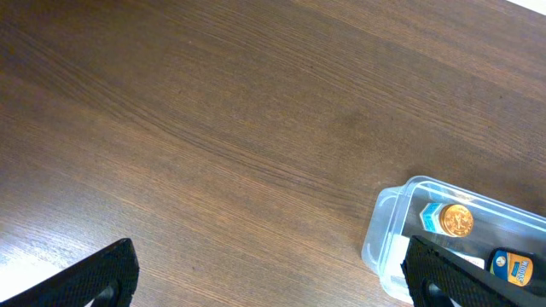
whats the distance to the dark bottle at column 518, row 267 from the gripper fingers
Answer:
around 43.3 centimeters
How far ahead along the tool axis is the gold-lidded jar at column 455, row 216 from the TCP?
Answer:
around 20.1 centimeters
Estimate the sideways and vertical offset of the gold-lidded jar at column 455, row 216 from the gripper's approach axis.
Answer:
right: 22.5 centimeters, then down: 14.7 centimeters
